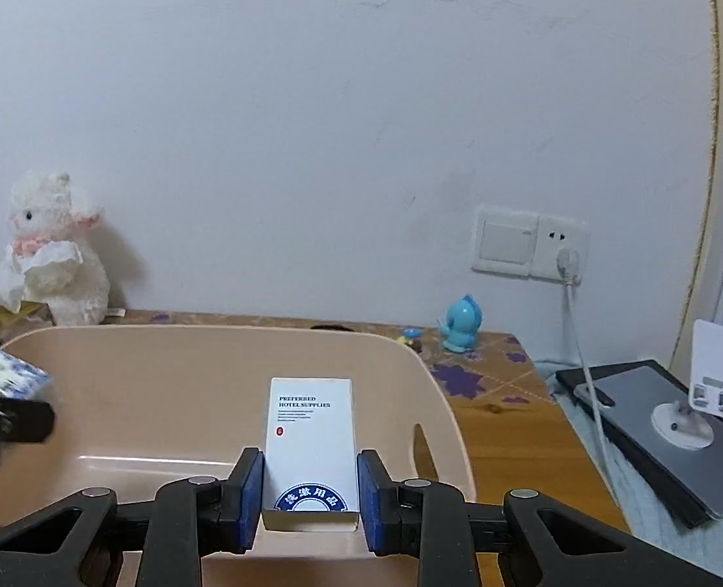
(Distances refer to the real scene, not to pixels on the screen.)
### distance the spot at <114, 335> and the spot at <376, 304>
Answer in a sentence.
distance from the spot at <114, 335> to the spot at <376, 304> is roughly 16.1 in

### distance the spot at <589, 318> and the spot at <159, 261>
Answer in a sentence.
distance from the spot at <589, 318> to the spot at <159, 261> is roughly 25.2 in

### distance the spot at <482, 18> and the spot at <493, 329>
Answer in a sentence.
distance from the spot at <482, 18> to the spot at <493, 329> is roughly 17.1 in

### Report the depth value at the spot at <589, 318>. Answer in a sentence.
The estimated depth of the spot at <589, 318> from the camera is 27.1 in.

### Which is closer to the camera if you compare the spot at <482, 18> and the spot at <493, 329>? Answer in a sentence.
Between the spot at <482, 18> and the spot at <493, 329>, the one that comes first in depth is the spot at <482, 18>.

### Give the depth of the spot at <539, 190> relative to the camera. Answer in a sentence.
Relative to the camera, the spot at <539, 190> sits at a depth of 24.6 in.

